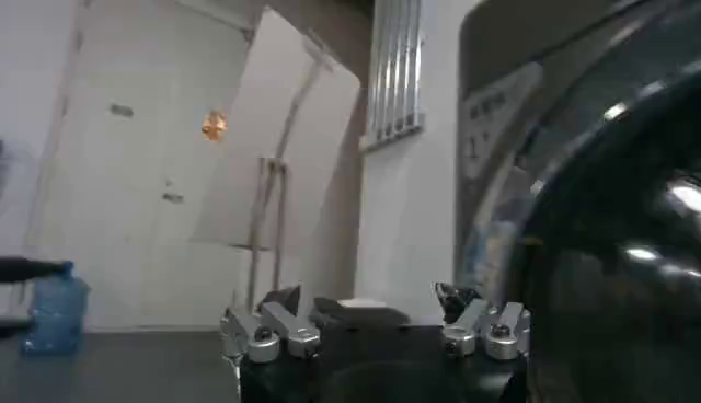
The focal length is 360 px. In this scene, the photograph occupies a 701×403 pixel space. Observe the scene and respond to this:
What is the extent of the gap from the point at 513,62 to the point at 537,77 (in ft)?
0.167

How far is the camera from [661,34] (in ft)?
1.017

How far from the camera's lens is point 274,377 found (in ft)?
0.410

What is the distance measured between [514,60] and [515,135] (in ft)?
0.343

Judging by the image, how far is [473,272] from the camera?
0.432 metres

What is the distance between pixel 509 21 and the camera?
495mm

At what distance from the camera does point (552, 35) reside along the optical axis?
0.435 metres

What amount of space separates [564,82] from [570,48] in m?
0.039

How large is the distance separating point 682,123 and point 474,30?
333 mm

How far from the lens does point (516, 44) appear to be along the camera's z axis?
481mm

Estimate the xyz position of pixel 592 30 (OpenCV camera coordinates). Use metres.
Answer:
(0.261, -0.196, 0.395)

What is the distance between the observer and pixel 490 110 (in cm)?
50.8

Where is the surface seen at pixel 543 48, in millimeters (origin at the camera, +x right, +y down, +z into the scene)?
(233, -197, 443)

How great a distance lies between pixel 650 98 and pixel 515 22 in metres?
0.238

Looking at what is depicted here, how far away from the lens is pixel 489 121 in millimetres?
508

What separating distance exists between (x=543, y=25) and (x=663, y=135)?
0.209 m

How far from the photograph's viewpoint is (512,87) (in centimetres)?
47.9

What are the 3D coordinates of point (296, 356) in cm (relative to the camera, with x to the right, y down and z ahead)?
(-2.2, 5.6, 13.8)
